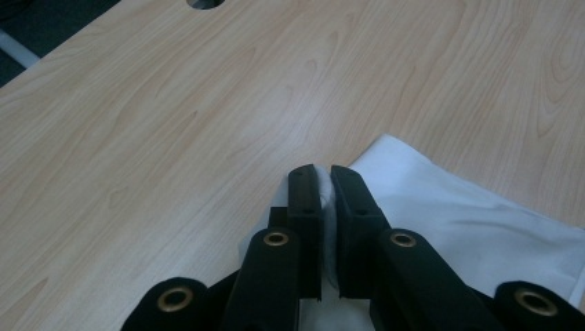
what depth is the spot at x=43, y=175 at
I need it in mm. ~259 mm
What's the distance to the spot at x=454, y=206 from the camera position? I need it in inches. ~9.1 in
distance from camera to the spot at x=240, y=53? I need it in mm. ~321 mm
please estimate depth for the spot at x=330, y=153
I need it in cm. ~26.4 cm
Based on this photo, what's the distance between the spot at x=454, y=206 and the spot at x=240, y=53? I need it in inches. ~10.0 in
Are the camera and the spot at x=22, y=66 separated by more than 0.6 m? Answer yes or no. yes
